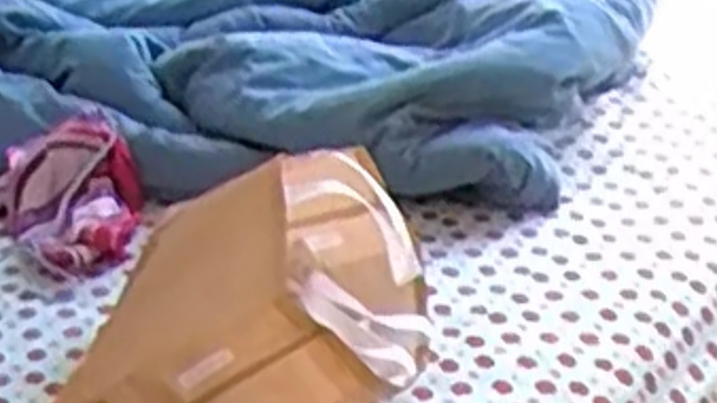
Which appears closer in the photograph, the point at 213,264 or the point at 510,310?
the point at 213,264

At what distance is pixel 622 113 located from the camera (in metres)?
1.756

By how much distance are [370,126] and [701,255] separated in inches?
16.09

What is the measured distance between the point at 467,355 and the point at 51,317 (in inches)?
17.01

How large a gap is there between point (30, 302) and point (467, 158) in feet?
1.778

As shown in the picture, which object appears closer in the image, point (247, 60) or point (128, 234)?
point (128, 234)

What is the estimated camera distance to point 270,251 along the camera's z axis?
39.99 inches

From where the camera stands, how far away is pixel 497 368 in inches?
51.10

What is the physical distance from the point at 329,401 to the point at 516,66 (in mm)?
652

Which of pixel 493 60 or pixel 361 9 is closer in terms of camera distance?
pixel 493 60

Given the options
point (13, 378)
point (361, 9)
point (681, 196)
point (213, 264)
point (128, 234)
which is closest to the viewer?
point (213, 264)

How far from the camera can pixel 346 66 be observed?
5.423ft

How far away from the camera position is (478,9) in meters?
1.742

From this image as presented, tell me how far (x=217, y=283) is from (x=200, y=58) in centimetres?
67.0

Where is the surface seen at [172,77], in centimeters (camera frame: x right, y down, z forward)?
(-23.8, -15.9, 164.8)

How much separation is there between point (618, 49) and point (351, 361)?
2.634 feet

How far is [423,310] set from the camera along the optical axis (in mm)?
1332

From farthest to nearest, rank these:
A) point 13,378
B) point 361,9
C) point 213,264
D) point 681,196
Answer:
point 361,9
point 681,196
point 13,378
point 213,264

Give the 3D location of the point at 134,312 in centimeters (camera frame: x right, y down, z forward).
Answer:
(-19.3, 9.6, 110.6)

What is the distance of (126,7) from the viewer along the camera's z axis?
1.850 m

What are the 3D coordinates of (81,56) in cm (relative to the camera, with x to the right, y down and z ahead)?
(-35.1, -18.5, 163.2)

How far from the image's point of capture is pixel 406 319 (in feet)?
4.140

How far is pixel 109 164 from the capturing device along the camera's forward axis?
1545 millimetres
